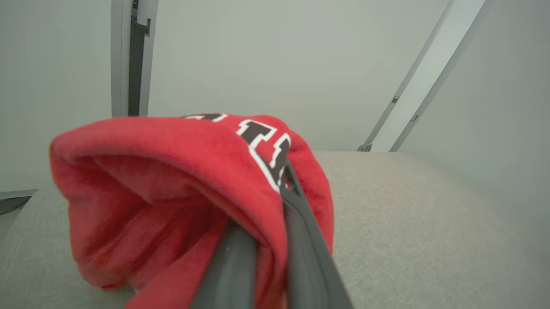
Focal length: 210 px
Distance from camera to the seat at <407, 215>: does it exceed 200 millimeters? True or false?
true
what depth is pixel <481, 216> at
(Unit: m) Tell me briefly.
The depth of pixel <481, 216> is 0.426 meters.
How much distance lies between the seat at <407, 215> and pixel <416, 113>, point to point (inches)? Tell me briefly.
The estimated distance from pixel <416, 113> to the seat at <407, 215> is 33.6 inches.
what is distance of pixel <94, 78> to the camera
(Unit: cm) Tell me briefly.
Relative to the camera, pixel <94, 78> sits at a depth of 41.2 centimeters.
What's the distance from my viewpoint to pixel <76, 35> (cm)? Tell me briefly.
Seen from the camera, pixel <76, 35> lies at a depth of 36.0 centimeters.
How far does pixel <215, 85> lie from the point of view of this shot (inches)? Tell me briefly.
Measured from the camera, pixel <215, 85> is 21.6 inches away.
